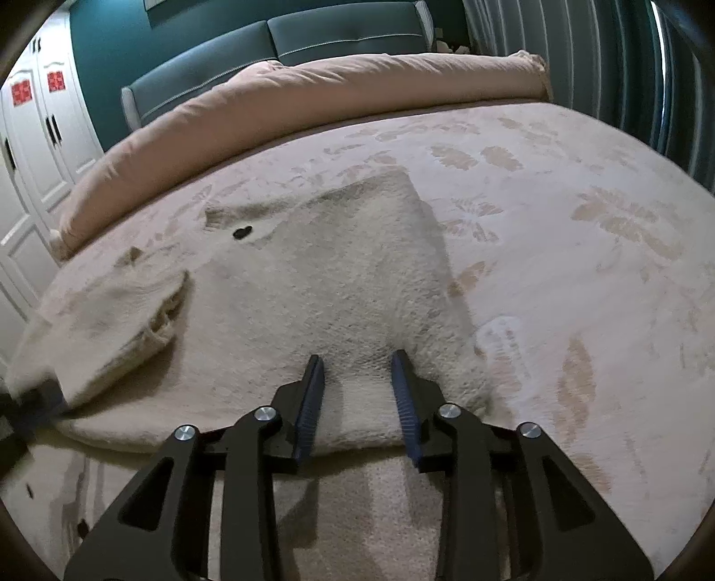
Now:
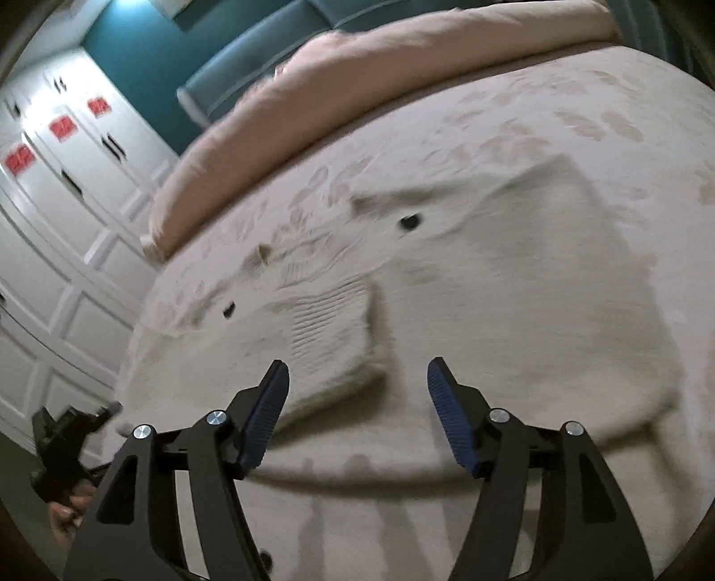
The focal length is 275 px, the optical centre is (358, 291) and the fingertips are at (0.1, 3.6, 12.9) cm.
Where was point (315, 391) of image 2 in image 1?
[113, 356]
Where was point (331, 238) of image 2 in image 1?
[183, 244]
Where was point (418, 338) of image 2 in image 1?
[207, 326]
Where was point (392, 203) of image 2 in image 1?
[236, 216]
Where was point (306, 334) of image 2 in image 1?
[129, 317]
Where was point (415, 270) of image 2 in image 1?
[222, 269]
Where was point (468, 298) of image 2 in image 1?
[258, 295]
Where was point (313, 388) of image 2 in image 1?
[112, 354]
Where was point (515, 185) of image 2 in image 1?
[330, 196]
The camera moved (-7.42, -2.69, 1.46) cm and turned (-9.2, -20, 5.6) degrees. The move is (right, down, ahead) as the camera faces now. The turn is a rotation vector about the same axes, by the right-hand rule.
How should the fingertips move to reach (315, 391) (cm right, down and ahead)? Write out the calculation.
Match in image 1: (113, 356)
Lens distortion: too large to triangulate
Depth ~ 16.3 cm
Right of the camera ~ -2.7 cm
Down from the camera ~ 6.2 cm
Offset = (right, down, depth) - fingertips = (-2.7, 6.2, 16.3) - (0.1, 3.6, 12.9) = (-2.8, 2.6, 3.4) cm
Is that point where the fingertips would close? no
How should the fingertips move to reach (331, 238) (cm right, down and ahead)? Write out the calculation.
Match in image 1: (183, 244)
Lens distortion: too large to triangulate
Depth ~ 27.9 cm
Right of the camera = (x - centre x) * depth / focal length = (331 - 358) * 27.9 / 275 = -2.7 cm
Down from the camera = (y - centre y) * depth / focal length = (238 - 291) * 27.9 / 275 = -5.4 cm
Offset = (right, down, depth) - fingertips = (-2.7, -5.4, 27.9) - (0.1, 3.6, 12.9) = (-2.8, -9.0, 15.0) cm
Is that point where the fingertips would close? no
